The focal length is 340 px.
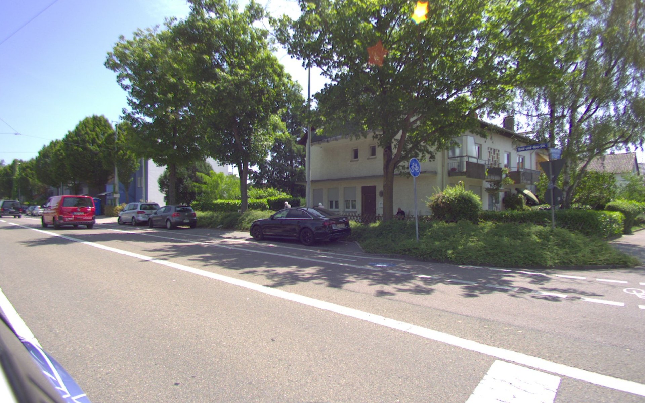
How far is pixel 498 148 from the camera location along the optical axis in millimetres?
24338

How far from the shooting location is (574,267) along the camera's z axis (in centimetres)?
865

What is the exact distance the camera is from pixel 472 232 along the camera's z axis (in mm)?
10825

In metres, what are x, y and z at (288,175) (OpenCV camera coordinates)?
(-3.70, -3.11, 43.28)

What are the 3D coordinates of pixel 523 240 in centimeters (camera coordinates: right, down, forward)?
(626, 118, 1016)

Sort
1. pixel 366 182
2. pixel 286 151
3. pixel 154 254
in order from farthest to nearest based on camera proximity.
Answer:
pixel 286 151, pixel 366 182, pixel 154 254

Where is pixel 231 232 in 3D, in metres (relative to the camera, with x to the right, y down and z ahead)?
(-4.84, 1.79, 18.99)

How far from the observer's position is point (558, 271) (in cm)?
838

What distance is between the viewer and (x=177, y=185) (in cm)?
3251

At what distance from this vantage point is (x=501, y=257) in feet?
29.6

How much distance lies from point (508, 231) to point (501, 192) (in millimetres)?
12360

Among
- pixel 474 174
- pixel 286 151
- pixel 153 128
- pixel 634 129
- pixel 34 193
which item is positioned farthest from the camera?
pixel 34 193

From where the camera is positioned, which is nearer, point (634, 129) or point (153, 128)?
point (634, 129)

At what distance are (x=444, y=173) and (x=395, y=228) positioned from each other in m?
8.26

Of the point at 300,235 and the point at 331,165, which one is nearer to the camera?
the point at 300,235

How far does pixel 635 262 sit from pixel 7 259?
56.2 ft

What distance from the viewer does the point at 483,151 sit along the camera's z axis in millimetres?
22687

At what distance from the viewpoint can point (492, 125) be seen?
637 inches

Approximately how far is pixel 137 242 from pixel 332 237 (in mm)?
7755

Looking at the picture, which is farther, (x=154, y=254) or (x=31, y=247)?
(x=31, y=247)

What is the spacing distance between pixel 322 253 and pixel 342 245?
1.90 m

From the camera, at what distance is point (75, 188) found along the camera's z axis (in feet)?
179

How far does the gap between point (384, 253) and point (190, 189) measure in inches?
941
